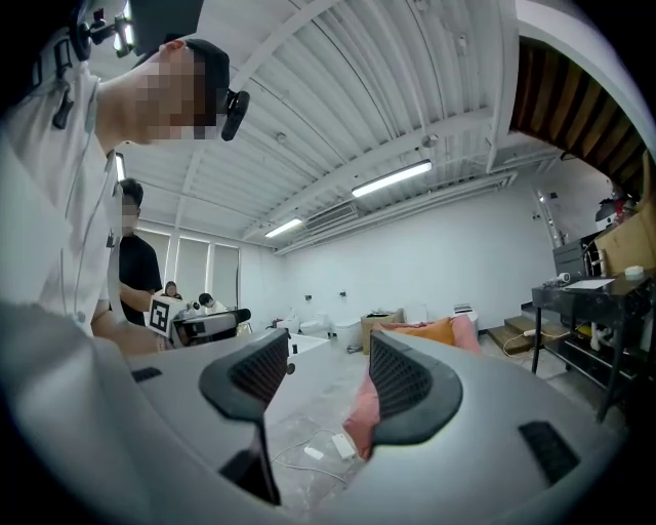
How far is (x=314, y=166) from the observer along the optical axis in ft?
6.86

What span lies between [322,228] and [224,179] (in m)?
2.24

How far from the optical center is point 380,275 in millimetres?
3183

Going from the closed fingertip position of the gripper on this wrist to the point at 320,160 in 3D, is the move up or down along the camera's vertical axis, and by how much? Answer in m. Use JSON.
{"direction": "up", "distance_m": 1.426}

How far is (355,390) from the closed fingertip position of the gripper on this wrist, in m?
1.92

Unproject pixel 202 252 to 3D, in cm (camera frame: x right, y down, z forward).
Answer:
(-317.5, -11.2, 328.8)

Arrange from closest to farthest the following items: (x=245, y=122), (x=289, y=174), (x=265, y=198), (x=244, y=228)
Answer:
(x=245, y=122), (x=289, y=174), (x=265, y=198), (x=244, y=228)

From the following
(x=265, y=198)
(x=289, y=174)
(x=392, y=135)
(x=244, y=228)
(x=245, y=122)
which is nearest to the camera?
(x=245, y=122)

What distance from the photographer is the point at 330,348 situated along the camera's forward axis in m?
1.65

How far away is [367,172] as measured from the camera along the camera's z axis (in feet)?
7.43

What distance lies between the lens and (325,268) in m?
4.07

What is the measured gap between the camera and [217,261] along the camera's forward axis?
11.621 feet

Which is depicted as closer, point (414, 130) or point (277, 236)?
point (414, 130)

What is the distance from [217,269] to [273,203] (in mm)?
2327

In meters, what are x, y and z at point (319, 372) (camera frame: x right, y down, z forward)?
(-0.092, 1.221, 1.411)

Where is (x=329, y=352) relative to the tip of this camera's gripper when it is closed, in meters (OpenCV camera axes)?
(0.025, 1.038, 1.506)

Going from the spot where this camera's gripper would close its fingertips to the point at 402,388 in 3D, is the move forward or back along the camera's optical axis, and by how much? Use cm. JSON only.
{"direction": "back", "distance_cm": 4.5}

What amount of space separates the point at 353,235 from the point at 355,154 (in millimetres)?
2041

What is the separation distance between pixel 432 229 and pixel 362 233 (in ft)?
5.01

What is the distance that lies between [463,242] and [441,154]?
5.167ft

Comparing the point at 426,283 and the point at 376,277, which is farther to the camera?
the point at 376,277

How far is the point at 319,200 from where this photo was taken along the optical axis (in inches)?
115.24

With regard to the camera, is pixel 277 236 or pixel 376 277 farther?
pixel 277 236

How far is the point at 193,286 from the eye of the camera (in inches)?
116.38

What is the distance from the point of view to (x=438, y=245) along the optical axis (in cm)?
256.5

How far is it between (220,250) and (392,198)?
439.2 centimetres

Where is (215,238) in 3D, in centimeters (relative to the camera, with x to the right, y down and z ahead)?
(-298.4, -50.0, 357.9)
